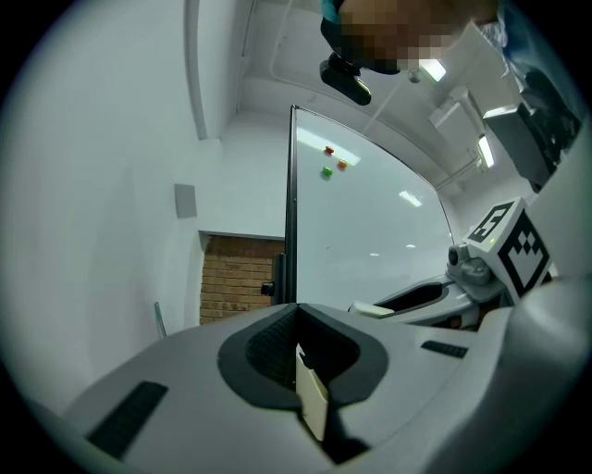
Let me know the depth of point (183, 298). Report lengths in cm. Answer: 63.9 centimeters.
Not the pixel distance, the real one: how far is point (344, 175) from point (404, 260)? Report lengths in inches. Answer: 12.0 inches.
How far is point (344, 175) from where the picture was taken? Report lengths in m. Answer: 0.363 meters.
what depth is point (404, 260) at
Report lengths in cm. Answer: 35.1 centimeters.
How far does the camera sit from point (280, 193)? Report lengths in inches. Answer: 44.4 inches.
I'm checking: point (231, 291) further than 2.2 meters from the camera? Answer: No.
